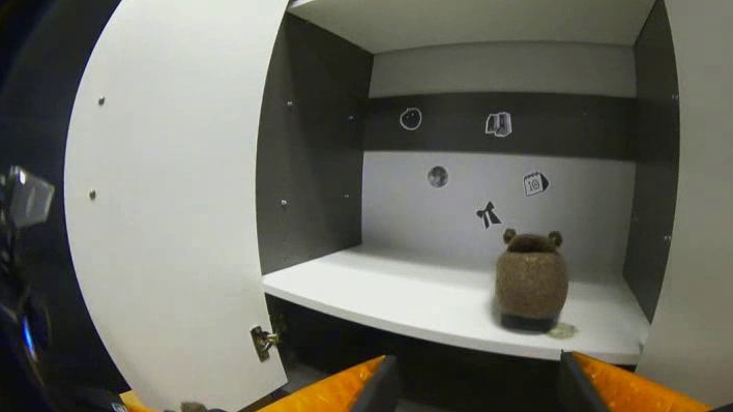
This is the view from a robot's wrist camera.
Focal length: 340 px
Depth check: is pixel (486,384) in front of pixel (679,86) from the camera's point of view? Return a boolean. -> false
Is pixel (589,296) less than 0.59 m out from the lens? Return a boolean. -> true
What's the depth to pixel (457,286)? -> around 0.417 m
